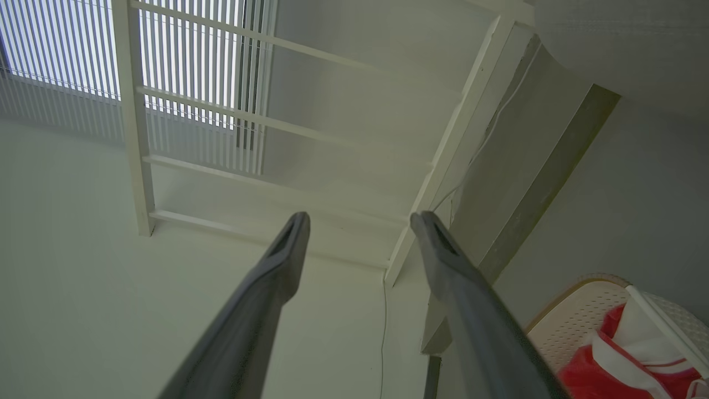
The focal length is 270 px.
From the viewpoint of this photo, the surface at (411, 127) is 77 centimetres away.
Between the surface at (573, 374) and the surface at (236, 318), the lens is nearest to the surface at (236, 318).
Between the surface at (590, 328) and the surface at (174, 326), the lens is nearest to the surface at (590, 328).
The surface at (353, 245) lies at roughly 98 centimetres from the camera.
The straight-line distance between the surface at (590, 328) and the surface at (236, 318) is 53 centimetres.
